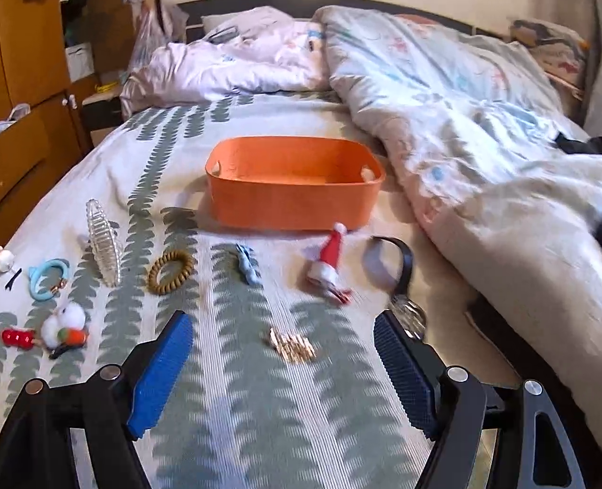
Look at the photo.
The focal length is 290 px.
(1) The surface at <401, 231> is it farther from camera than the surface at <172, 63>? Reply YES or NO.
Solution: NO
(2) The surface at <427, 196> is it farther from camera than the surface at <507, 347>? Reply YES or NO.
Solution: YES
(3) The surface at <253, 222> is it farther from camera than the surface at <409, 100>? Reply YES or NO.
Solution: NO
(4) Could you check if the surface at <420, 433> is closer to the camera than 0.3 m? Reply YES or NO.
Solution: YES
(5) The surface at <420, 433> from the surface at <401, 231>, distance in meters?
Solution: 0.23 m
